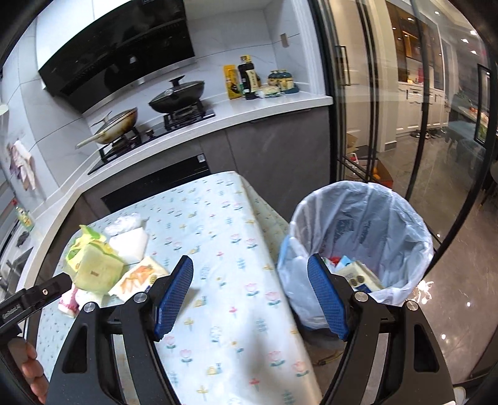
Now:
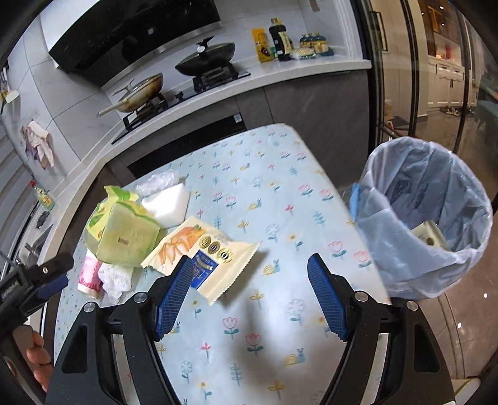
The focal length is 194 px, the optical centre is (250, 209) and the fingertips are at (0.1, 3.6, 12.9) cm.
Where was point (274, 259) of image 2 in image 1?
[203, 295]
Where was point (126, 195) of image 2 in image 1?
[97, 235]
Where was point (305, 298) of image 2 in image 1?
[223, 326]
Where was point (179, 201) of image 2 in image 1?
[139, 243]
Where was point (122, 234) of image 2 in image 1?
[94, 268]
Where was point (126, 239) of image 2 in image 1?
[97, 272]
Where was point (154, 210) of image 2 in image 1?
[118, 250]
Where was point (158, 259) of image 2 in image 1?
[120, 289]
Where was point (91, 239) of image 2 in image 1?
[70, 269]
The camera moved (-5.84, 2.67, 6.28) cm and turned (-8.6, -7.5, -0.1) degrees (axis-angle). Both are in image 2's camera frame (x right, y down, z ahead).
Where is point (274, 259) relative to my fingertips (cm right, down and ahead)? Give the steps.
Match in image 1: (203, 295)
Lens distortion: too large to triangulate
Depth ≈ 20.7 cm
Right of the camera ≈ 2.6 cm
Down from the camera ≈ 5.5 cm
From the fingertips = (right, down, depth) - fingertips = (2.6, 5.5, 20.7) - (0.1, 3.6, 12.9) = (2.5, 1.9, 7.8) cm
Between the fingers? no
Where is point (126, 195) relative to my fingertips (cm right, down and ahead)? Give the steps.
Match in image 1: (97, 235)
Lens distortion: too large to triangulate
Depth ≈ 24.2 cm
Right of the camera ≈ -18.2 cm
Down from the camera ≈ -2.0 cm
From the fingertips = (right, down, depth) - fingertips = (-18.2, -2.0, 24.2) - (0.1, 3.6, 12.9) = (-18.3, -5.6, 11.3) cm
Between the fingers? no
